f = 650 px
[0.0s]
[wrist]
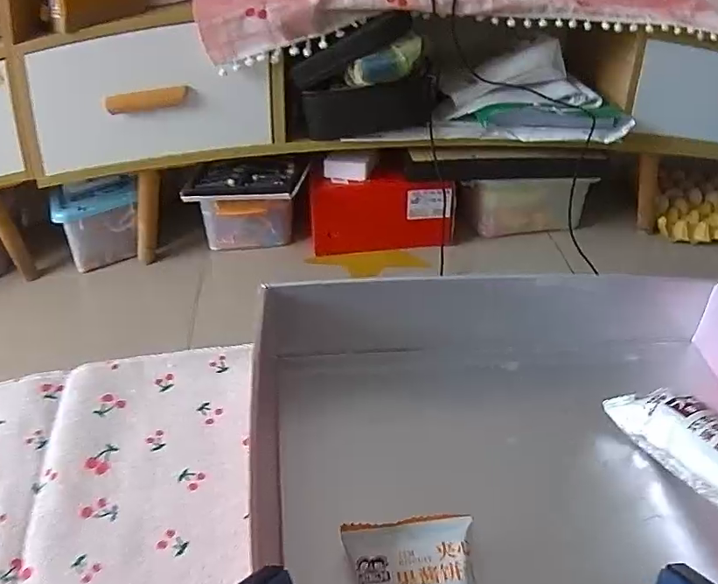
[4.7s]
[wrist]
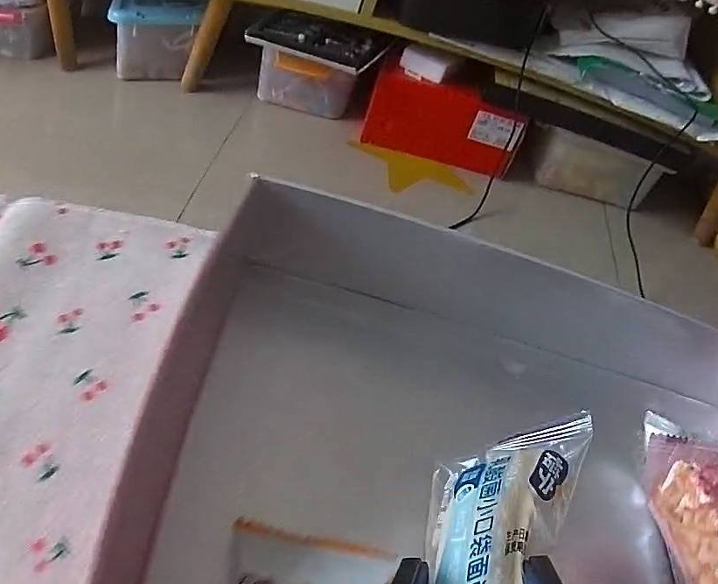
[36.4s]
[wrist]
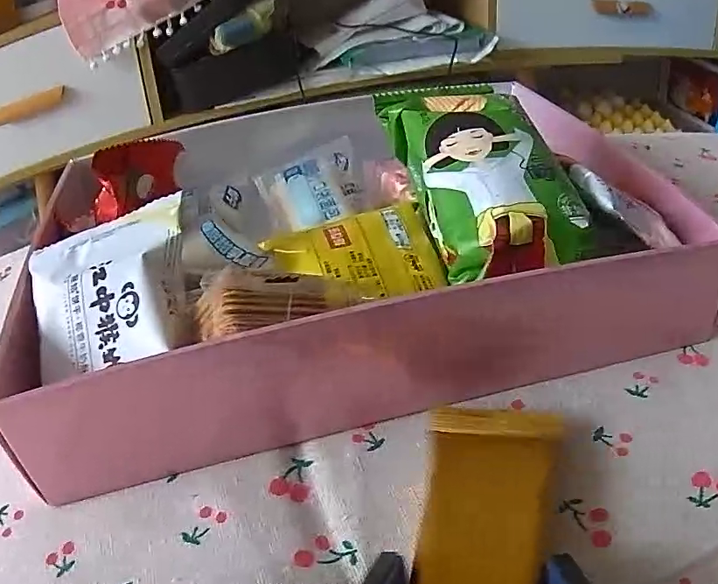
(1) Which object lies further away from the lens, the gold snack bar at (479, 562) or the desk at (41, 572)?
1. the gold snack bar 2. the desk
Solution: 2. the desk
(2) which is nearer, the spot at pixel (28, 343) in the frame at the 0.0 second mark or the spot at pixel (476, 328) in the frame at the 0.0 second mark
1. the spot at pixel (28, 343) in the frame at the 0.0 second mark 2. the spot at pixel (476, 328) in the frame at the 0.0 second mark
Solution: 2. the spot at pixel (476, 328) in the frame at the 0.0 second mark
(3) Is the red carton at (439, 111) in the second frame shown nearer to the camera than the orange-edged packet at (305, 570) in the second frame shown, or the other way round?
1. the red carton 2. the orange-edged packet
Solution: 2. the orange-edged packet
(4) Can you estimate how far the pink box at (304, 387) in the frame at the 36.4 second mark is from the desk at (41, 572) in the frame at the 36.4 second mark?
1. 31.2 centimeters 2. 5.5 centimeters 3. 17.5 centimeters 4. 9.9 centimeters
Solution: 4. 9.9 centimeters
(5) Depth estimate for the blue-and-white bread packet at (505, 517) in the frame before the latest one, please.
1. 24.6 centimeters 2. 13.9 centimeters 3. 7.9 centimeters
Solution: 2. 13.9 centimeters
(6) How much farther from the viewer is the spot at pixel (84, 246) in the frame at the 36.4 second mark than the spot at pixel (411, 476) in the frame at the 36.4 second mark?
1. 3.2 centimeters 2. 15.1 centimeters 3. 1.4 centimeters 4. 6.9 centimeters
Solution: 1. 3.2 centimeters
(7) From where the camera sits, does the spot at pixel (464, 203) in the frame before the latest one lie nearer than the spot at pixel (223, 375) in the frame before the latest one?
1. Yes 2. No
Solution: 2. No
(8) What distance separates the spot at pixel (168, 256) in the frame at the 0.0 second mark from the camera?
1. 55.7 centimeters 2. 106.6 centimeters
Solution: 2. 106.6 centimeters
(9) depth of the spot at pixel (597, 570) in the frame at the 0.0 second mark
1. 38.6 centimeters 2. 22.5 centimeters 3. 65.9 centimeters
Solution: 2. 22.5 centimeters
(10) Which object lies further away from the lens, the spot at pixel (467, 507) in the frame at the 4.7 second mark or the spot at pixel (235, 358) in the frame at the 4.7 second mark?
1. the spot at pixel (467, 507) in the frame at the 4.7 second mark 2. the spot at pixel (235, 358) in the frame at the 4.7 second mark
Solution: 2. the spot at pixel (235, 358) in the frame at the 4.7 second mark
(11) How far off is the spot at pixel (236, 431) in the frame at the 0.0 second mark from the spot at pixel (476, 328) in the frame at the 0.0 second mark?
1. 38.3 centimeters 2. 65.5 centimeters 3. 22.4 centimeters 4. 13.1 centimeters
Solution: 4. 13.1 centimeters
